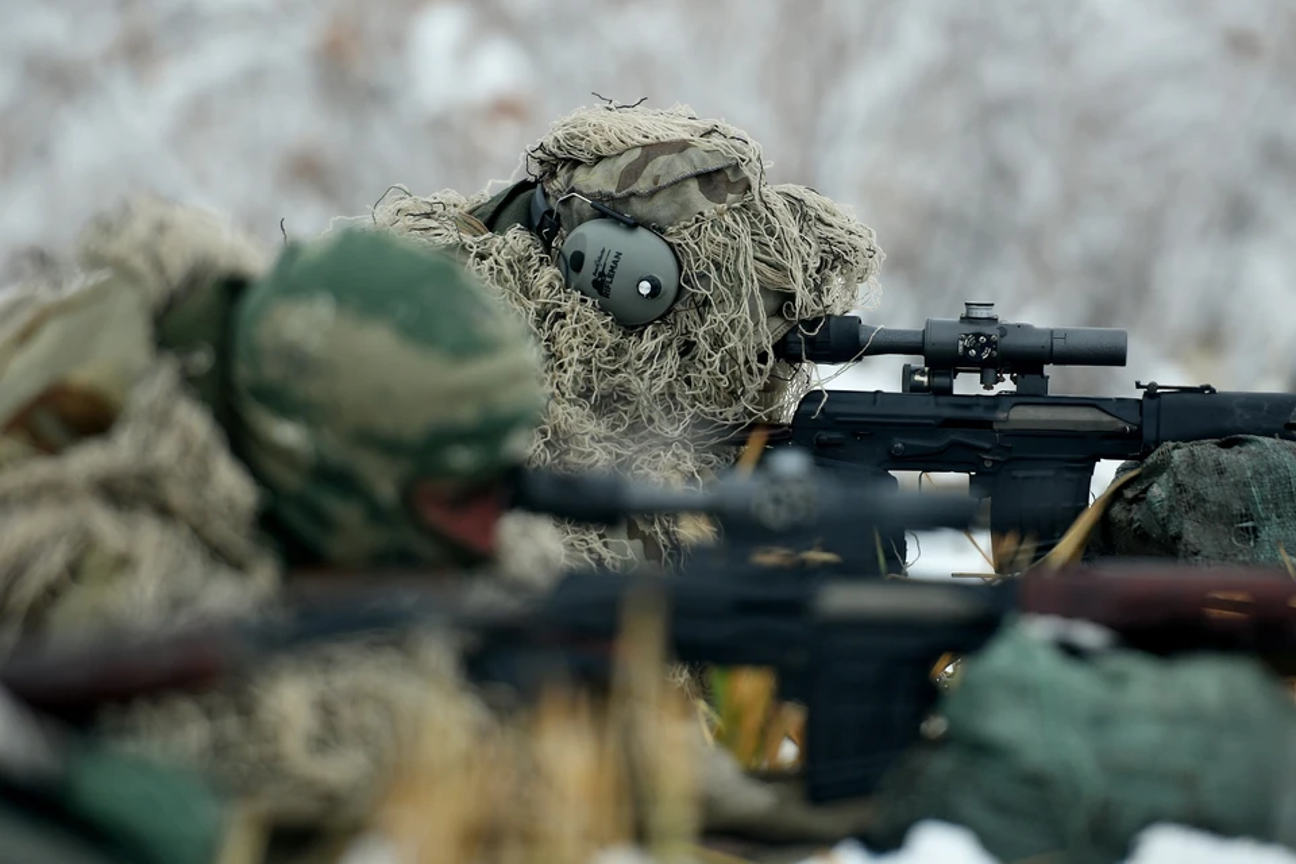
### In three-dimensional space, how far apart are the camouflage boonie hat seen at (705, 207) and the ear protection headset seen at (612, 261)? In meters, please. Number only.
0.11

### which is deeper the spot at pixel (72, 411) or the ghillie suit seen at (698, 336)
ghillie suit seen at (698, 336)

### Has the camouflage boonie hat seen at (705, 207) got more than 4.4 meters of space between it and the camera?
no

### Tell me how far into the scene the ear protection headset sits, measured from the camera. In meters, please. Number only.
2.07

